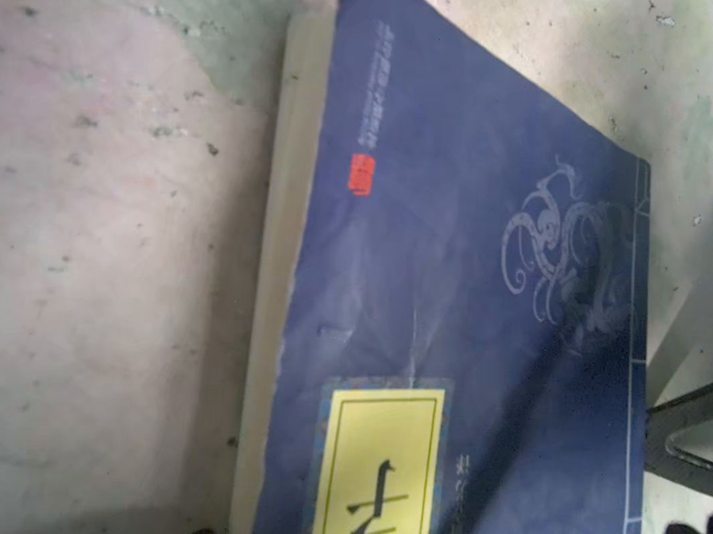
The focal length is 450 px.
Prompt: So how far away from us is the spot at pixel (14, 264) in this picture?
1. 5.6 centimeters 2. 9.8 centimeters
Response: 2

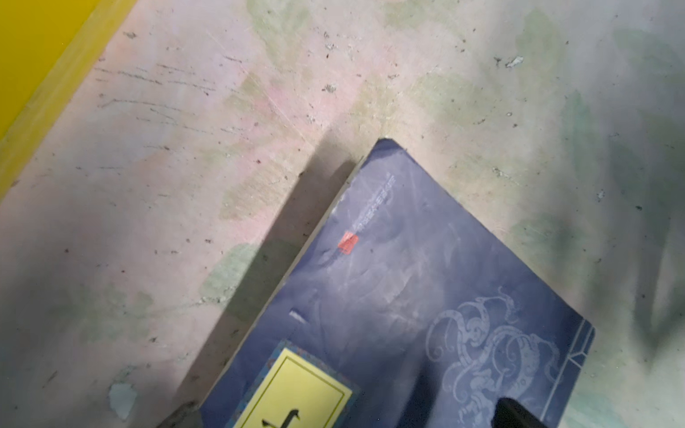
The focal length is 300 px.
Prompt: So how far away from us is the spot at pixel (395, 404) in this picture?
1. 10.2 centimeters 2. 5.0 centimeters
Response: 1

